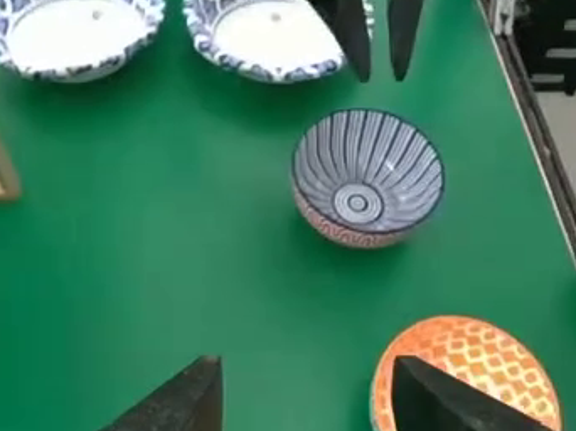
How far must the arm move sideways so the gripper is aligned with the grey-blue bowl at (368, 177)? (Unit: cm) Right: 8.2 centimeters.
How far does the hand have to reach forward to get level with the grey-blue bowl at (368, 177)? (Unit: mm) 375 millimeters.
